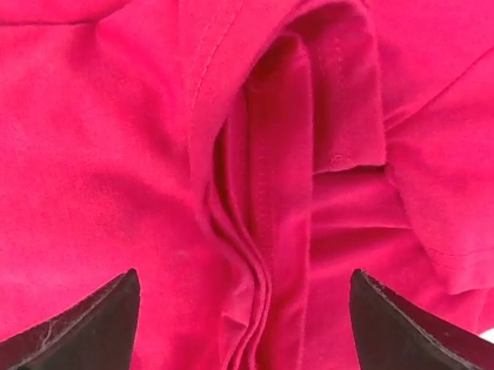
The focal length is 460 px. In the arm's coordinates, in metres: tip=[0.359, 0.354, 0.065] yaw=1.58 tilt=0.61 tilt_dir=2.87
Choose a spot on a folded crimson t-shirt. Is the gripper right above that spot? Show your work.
Folded crimson t-shirt: at (53, 139)
Going straight down, the gripper lands at: (234, 266)
Gap right in the picture ≈ -0.058 m
Gap up in the picture ≈ 0.046 m
Picture right, in the arm's axes = (cos(yaw), sin(yaw)) = (cos(1.58), sin(1.58)) = (-0.009, 1.000)
Picture up, in the arm's axes = (-sin(yaw), cos(yaw)) = (-1.000, -0.009)
Move = gap right · picture right + gap up · picture up = -0.058 · (-0.009, 1.000) + 0.046 · (-1.000, -0.009) = (-0.045, -0.058) m
Target = tip + move = (0.359, 0.354) + (-0.045, -0.058) = (0.314, 0.296) m
Length of the move = √((-0.045)² + (-0.058)²) = 0.073 m
Lined up (within 0.02 m)? 0.073 ≥ 0.02, so no
